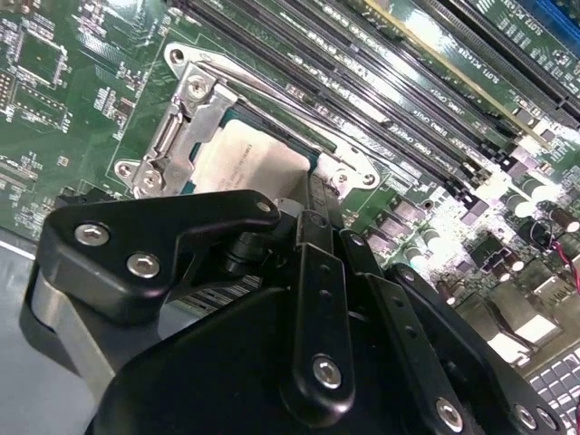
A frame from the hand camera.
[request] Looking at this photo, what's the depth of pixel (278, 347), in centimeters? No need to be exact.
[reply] Looks like 7 cm.
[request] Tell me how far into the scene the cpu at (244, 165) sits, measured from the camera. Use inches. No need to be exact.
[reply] Around 6 in.
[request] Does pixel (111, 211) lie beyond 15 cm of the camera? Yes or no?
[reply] No.
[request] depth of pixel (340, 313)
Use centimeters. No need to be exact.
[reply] Somewhere near 8 cm.
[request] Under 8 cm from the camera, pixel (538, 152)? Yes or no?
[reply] No.
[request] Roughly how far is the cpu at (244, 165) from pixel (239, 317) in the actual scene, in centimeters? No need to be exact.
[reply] I'd say 9 cm.
